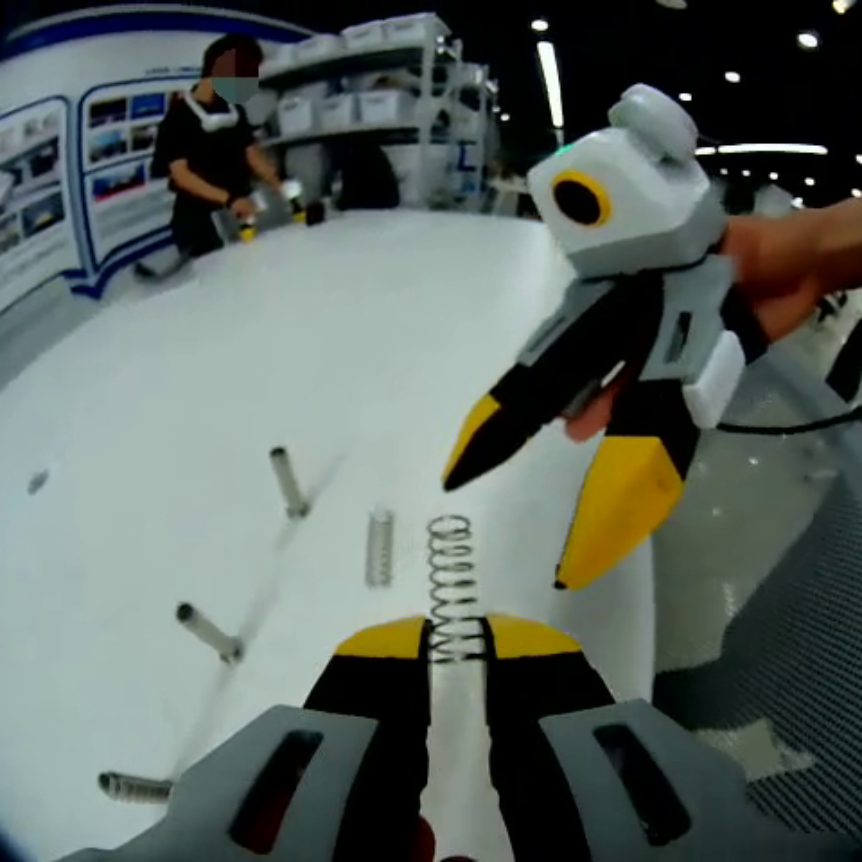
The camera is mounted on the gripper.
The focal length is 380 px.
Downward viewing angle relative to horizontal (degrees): 40 degrees
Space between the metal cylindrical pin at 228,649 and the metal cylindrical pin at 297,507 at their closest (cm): 9.6 cm
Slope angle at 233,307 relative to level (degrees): 0 degrees
